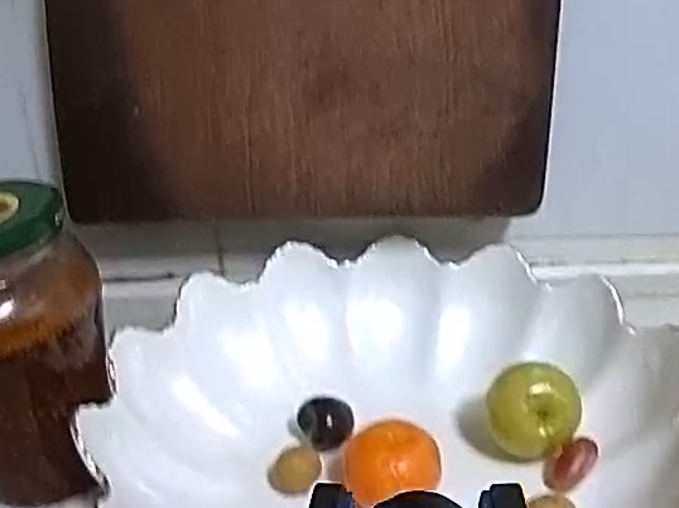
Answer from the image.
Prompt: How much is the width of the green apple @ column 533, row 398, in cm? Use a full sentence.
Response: To fit around the green apple @ column 533, row 398, the fingers should spread 4.6 cm.

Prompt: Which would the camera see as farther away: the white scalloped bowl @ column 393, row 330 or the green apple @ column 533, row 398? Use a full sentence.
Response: From the camera's viewpoint, the farther of the white scalloped bowl @ column 393, row 330 and the green apple @ column 533, row 398 is the white scalloped bowl.

